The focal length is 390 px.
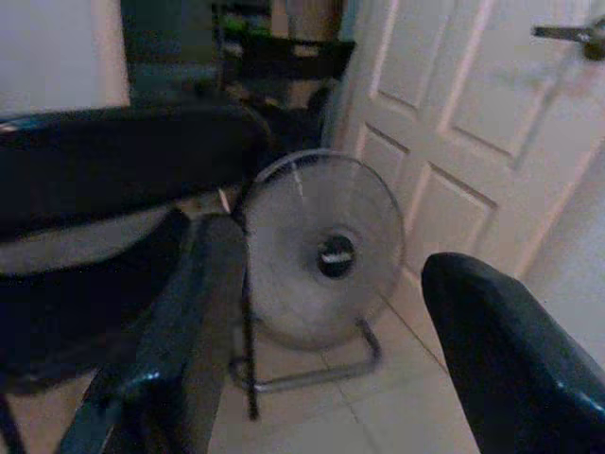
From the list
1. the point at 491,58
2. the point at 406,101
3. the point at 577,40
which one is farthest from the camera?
the point at 406,101

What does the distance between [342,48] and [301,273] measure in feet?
2.18

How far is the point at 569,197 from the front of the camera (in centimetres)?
70.8

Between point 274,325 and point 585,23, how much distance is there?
772mm

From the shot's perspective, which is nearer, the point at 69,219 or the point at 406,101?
the point at 69,219

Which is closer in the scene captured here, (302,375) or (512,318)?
(512,318)

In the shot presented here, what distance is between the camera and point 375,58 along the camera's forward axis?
3.593ft

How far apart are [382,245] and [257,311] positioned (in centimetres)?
31.6

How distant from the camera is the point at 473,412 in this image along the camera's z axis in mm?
78

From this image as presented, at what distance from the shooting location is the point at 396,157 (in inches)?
42.13

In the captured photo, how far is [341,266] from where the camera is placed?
0.79 metres

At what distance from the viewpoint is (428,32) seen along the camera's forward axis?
0.92m

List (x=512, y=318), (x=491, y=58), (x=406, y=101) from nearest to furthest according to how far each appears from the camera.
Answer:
1. (x=512, y=318)
2. (x=491, y=58)
3. (x=406, y=101)

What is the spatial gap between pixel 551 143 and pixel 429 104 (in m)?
0.31

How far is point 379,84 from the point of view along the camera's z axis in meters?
1.09

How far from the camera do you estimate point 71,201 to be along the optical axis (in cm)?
42.4

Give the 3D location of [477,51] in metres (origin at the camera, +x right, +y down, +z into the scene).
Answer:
(0.367, -0.373, 0.820)

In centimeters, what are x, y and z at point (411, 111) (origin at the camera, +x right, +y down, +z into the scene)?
(27.4, -29.9, 100.1)

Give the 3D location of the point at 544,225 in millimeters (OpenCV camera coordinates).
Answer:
(461, -2, 745)

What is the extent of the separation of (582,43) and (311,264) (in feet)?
2.01

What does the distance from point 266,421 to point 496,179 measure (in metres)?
0.71

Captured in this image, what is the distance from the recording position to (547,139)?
71.9cm

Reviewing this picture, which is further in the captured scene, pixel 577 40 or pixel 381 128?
pixel 381 128
